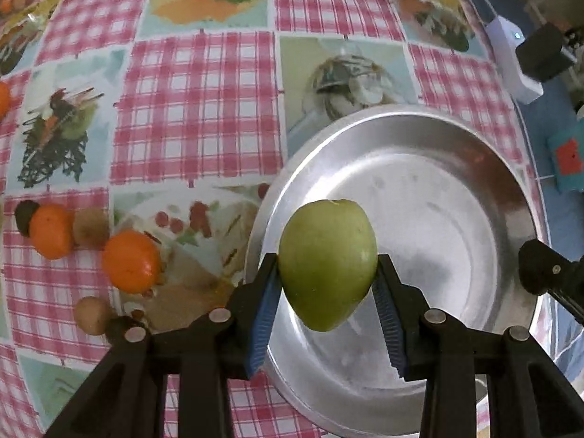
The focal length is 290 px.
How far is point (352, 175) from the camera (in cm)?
19.0
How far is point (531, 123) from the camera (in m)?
0.27
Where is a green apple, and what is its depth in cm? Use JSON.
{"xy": [328, 263], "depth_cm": 9.2}
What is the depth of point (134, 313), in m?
0.14
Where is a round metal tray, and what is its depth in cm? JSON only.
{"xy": [451, 193], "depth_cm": 20.9}
